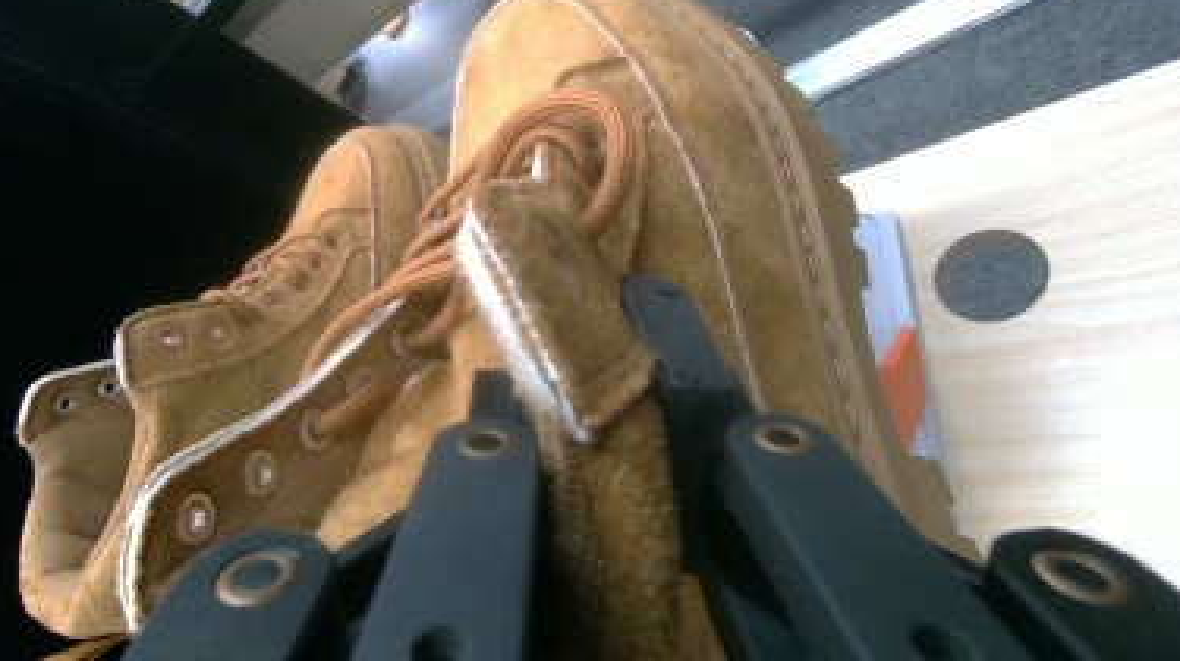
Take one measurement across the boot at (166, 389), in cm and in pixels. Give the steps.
Physical size ≈ 24.3 cm
Edge pixels: (23, 580), (362, 130)
Size in the image = √((362 - 23)² + (580 - 130)²) = 563 px
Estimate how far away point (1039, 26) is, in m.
0.989
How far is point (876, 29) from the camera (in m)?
1.150
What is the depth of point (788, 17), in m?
1.290
